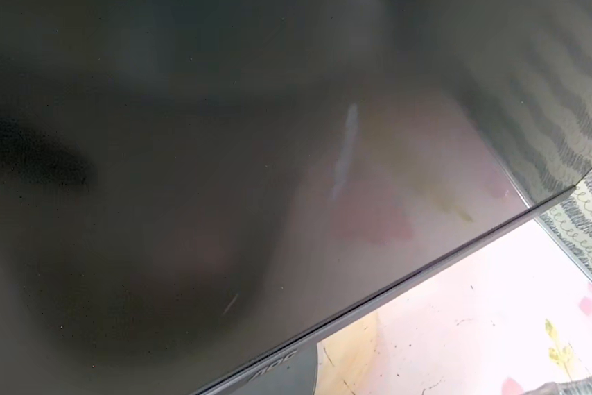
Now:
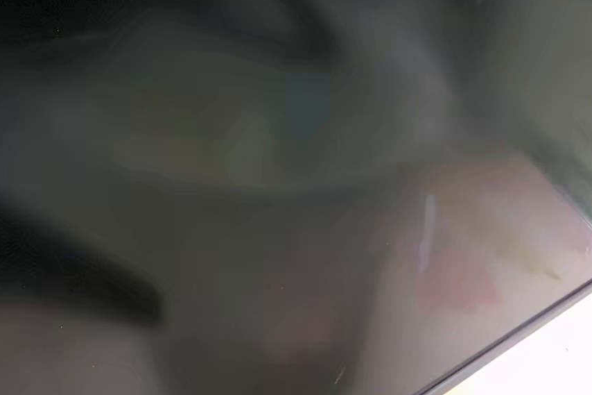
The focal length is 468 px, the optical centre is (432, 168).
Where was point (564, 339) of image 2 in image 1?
[470, 278]
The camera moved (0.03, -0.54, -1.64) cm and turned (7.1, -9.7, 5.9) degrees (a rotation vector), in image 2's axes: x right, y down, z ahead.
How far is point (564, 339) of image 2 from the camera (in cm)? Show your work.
In image 1: (470, 278)
Lens distortion: small, but non-square pixels can throw off triangulation
Depth ≈ 50.9 cm
